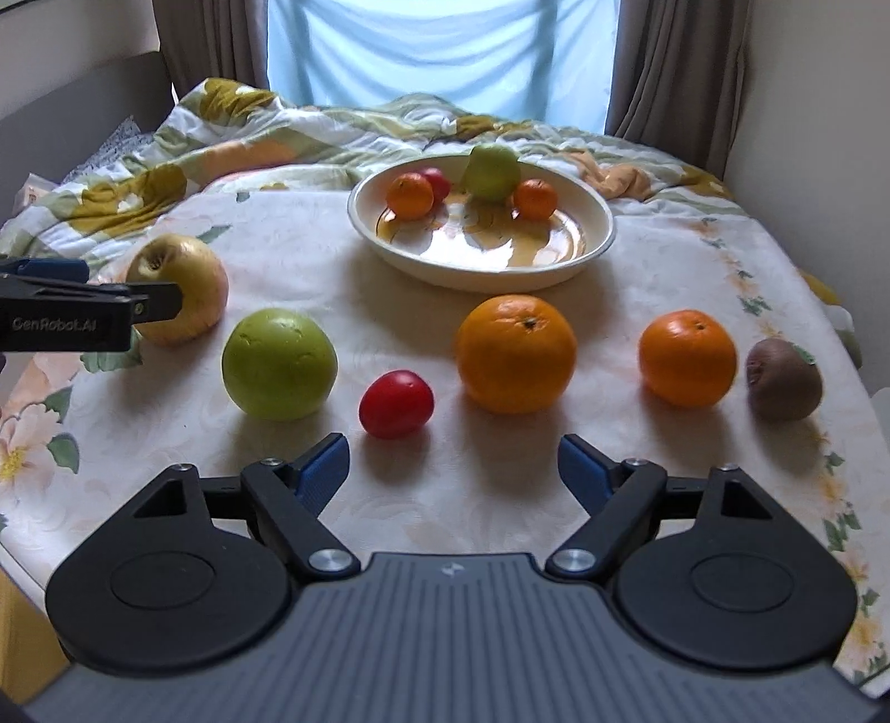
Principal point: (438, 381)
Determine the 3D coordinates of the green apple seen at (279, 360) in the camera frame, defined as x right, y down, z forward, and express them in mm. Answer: (-71, 8, 162)
